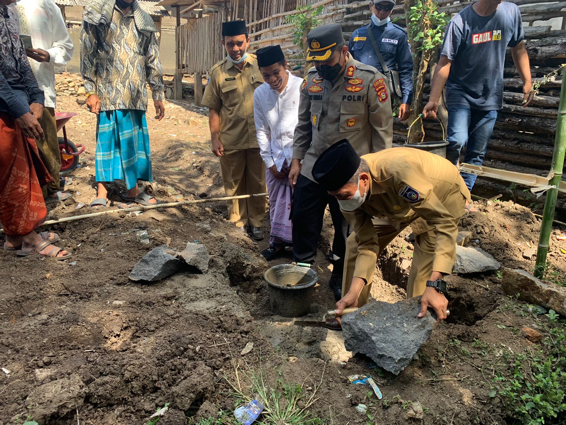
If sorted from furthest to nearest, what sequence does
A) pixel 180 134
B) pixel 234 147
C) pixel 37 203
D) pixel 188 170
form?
pixel 180 134, pixel 188 170, pixel 234 147, pixel 37 203

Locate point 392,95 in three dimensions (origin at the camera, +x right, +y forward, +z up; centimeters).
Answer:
(126, 494, 135)

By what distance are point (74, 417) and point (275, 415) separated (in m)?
1.00

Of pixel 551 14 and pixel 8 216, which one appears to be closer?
pixel 8 216

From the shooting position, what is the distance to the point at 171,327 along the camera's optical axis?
9.22 ft

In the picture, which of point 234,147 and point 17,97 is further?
point 234,147

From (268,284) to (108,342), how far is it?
1.31 m

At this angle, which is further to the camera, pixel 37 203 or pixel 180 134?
pixel 180 134

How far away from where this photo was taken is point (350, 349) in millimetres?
2590

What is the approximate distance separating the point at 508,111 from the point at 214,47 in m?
9.27

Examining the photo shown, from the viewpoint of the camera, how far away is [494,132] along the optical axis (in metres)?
5.47

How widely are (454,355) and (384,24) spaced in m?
3.67

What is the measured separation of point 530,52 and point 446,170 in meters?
3.40

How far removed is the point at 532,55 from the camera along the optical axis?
514cm

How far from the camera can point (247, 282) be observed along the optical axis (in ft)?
13.4

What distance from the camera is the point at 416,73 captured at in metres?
5.38

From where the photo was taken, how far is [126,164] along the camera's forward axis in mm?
4809

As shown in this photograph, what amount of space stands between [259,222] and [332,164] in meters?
2.78

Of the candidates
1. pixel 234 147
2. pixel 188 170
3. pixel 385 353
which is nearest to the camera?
pixel 385 353

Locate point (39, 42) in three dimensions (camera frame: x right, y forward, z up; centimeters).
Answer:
(-262, 460, 183)

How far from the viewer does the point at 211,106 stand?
4812 mm

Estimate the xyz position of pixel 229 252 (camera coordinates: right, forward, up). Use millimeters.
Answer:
(-508, 4023, -374)

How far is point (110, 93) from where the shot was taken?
15.0 ft
